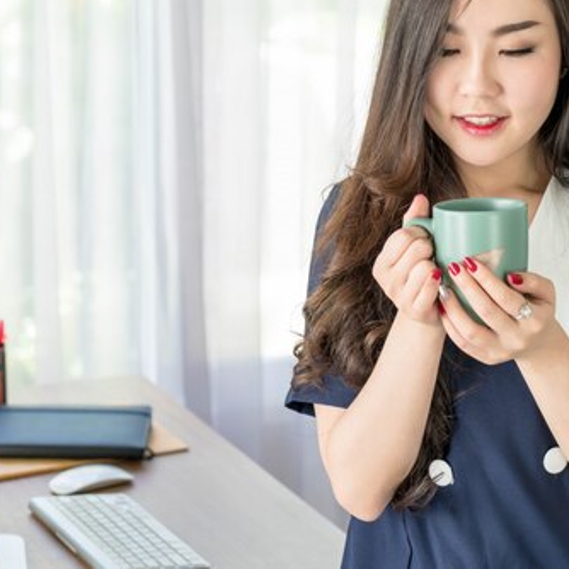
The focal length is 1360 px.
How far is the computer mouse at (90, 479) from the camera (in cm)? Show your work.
Opposite edges: (48, 489), (133, 475)
True size ≈ 11.4 cm
Size in the image = √((133 - 48)² + (489 - 475)²) = 86 px
Distance from the camera = focal length · true size / size in the image = 1360 · 11.4 / 86 = 180.3 cm
